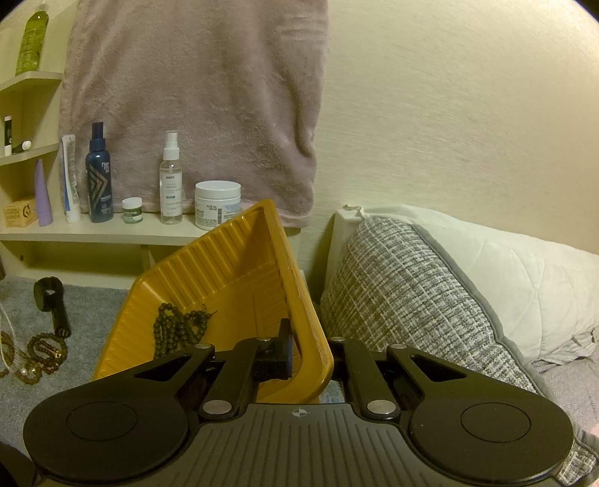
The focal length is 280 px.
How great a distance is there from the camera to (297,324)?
4.85 inches

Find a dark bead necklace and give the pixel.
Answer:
(180, 328)

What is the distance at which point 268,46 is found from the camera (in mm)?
302

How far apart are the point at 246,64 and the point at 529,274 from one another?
0.567m

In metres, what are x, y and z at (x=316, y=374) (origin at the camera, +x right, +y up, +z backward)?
(0.006, -0.042, -0.096)

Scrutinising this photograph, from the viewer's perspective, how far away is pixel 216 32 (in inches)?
11.04

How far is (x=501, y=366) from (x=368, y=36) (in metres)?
0.487

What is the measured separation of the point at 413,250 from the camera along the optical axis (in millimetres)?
276

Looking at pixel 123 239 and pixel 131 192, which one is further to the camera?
pixel 131 192

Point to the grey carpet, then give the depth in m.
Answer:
[90, 311], 0.304 m

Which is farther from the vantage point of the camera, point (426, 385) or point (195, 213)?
point (195, 213)

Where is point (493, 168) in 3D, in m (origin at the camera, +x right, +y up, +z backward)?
(0.422, 0.198, -0.482)

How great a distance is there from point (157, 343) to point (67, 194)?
0.898 feet

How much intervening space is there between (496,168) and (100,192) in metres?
0.746

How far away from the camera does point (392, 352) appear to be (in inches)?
3.37

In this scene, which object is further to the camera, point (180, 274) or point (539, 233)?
point (539, 233)

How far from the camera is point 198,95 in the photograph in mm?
323

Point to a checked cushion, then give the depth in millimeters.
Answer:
(408, 285), 253 millimeters

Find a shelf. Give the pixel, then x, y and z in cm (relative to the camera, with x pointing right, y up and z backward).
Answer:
(105, 232), at (-27.0, 3.7, -32.1)

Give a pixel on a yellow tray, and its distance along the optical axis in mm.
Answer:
[225,270], 334 mm

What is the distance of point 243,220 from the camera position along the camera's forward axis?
0.321 metres

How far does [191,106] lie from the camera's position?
0.329 meters

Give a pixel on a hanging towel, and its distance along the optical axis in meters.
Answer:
[195, 94], 0.322 meters
